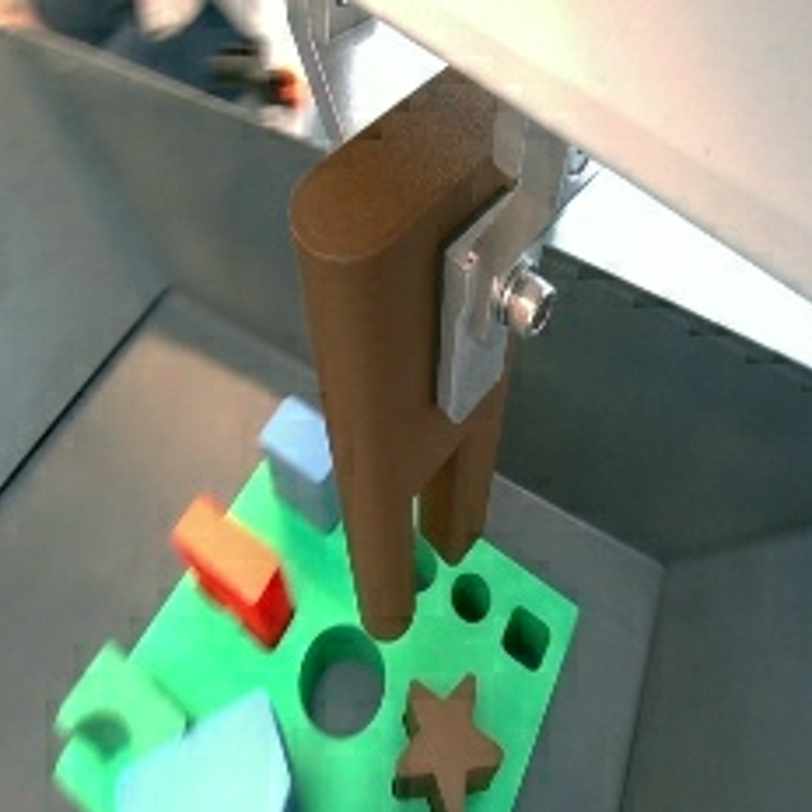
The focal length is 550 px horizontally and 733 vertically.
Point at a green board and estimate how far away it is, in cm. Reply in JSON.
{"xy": [484, 617], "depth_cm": 38.5}
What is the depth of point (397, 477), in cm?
15.5
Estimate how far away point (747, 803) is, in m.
0.299
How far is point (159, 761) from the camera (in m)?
0.216
